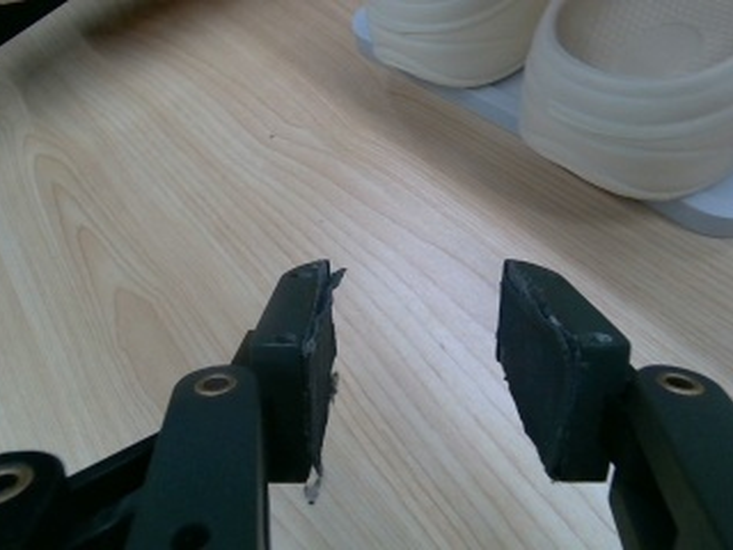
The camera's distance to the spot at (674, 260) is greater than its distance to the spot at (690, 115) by 3.5 centimeters.
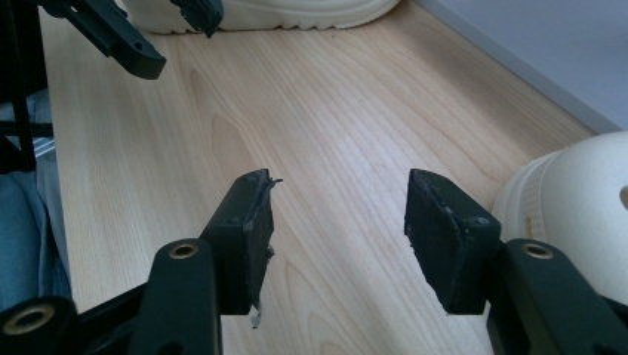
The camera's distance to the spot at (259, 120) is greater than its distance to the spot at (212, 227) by 16.5 centimeters.
